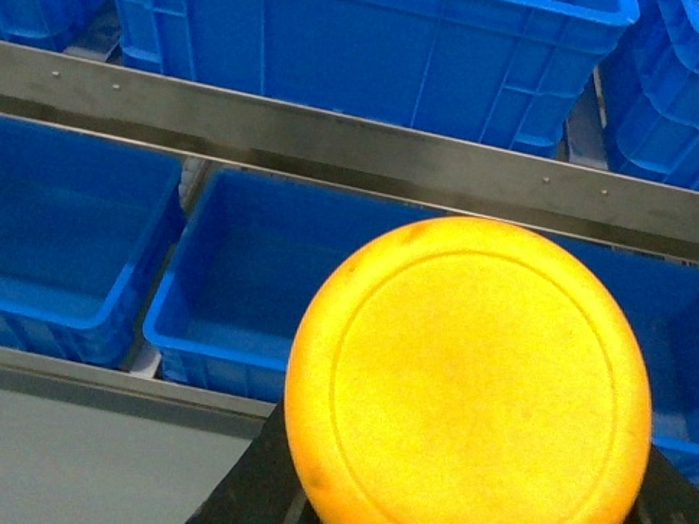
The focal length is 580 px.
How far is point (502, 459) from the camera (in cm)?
6.4
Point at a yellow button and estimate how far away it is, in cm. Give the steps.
Position in the image: (467, 370)
Edges: (286, 376), (647, 376)
Apparent size = 647 - 286 = 361 px
Actual size ≈ 4.2 cm
Distance from the camera = focal length × actual size / apparent size = 580 × 4.2 / 361 = 6.7 cm
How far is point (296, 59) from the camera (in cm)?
47.0
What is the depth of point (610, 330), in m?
0.068
